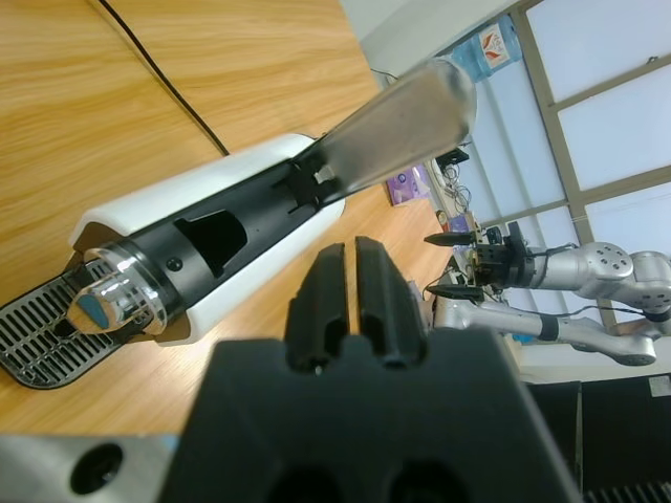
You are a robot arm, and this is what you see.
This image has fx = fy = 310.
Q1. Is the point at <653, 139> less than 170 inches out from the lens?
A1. yes

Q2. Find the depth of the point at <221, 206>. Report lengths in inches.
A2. 8.2 inches

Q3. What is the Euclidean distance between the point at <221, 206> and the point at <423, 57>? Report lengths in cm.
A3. 224.3 centimetres

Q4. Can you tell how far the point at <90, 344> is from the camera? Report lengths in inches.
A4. 11.4 inches

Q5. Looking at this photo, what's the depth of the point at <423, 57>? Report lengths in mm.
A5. 1940 millimetres

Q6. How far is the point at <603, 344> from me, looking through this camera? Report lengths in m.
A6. 0.592 metres

